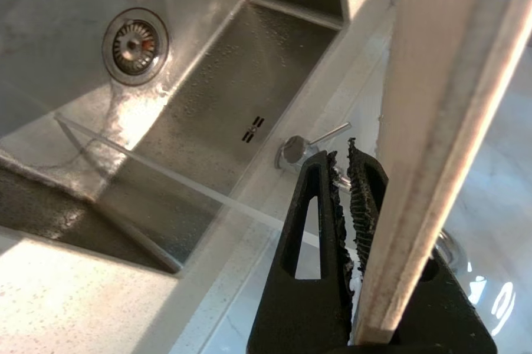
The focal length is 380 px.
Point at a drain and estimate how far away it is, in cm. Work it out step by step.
Position in the image: (134, 41)
Opposite edges: (135, 8), (135, 85)
Apparent size = 85 - 8 = 77 px
Actual size ~ 11.4 cm
Distance = focal length * actual size / apparent size = 380 * 11.4 / 77 = 56.3 cm
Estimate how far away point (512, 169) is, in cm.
63.0
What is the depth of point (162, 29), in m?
0.600
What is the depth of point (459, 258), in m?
0.489
